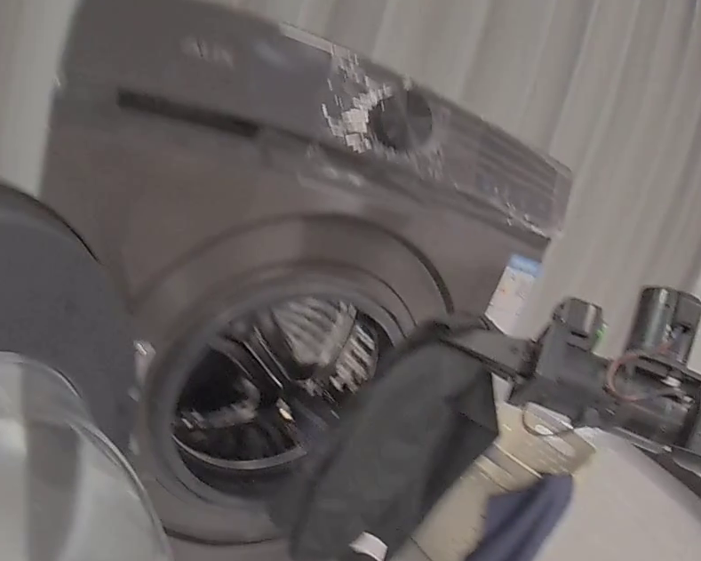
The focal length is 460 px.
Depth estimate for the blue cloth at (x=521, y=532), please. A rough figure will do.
81 cm
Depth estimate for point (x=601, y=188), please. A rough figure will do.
152 cm
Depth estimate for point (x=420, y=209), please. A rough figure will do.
49 cm
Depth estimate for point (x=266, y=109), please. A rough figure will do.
37 cm
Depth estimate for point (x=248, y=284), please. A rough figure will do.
44 cm
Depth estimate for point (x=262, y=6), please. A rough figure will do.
82 cm
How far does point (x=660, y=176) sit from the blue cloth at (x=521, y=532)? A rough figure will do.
156 cm
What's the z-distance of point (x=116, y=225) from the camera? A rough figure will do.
35 cm
